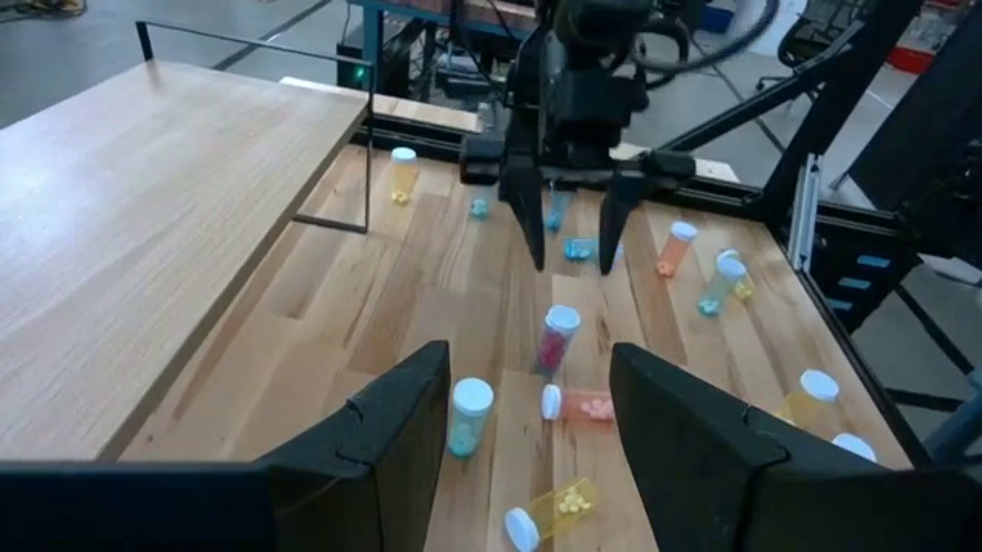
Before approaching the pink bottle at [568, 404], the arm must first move 0.050m to the right and 0.180m down.
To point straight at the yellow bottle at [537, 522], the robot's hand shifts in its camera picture down.
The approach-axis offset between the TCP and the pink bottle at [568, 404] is 0.254m.
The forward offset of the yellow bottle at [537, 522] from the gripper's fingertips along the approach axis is 0.160m.
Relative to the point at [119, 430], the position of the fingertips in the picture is higher.
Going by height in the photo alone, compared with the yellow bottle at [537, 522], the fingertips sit higher.
